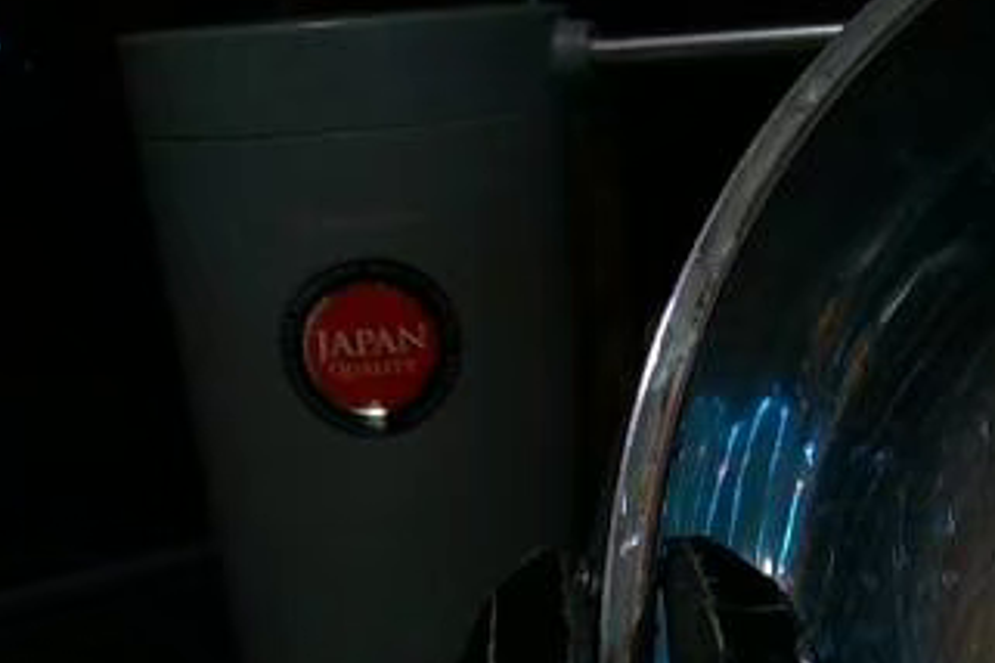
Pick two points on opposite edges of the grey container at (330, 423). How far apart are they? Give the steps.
True size: about 11.1 cm
Opposite edges: (199, 433), (567, 406)
Apparent size = sqrt((567 - 199)^2 + (433 - 406)^2) = 369 px
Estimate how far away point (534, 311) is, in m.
0.365
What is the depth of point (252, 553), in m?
0.381
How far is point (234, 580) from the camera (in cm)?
39.5
